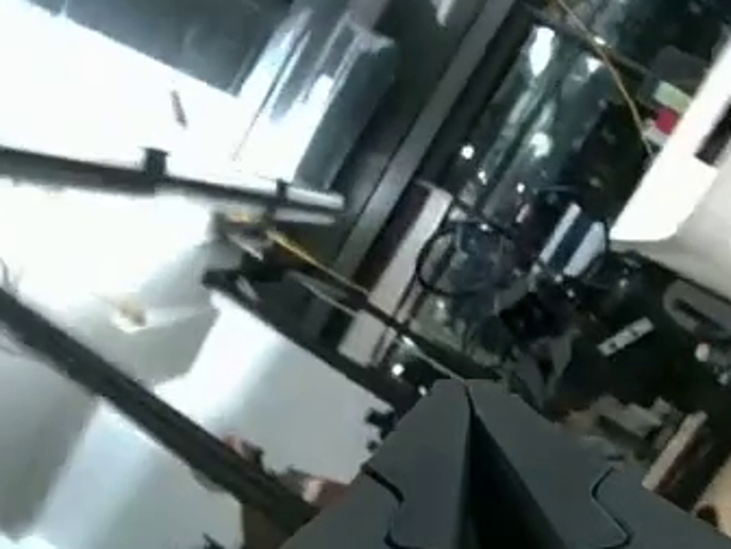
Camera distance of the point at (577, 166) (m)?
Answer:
4.71
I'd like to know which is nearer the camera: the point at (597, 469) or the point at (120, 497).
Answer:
point at (597, 469)
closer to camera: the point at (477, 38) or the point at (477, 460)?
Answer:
point at (477, 460)
